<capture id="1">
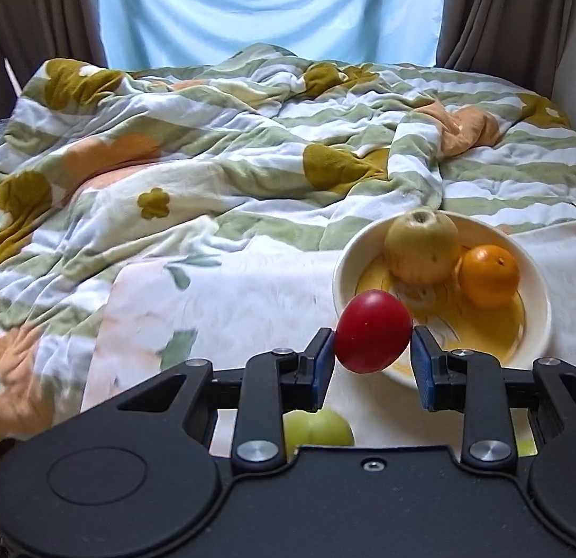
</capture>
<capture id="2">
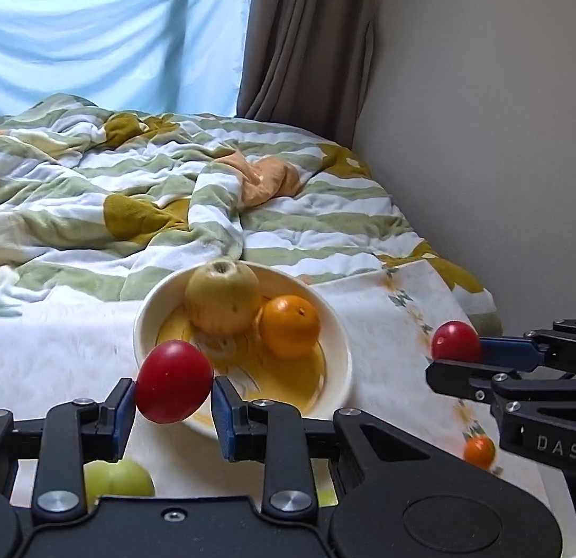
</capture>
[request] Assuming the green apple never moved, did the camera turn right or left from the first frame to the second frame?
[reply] Right
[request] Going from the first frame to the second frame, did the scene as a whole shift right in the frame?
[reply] No
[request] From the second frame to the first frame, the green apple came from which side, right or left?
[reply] Left
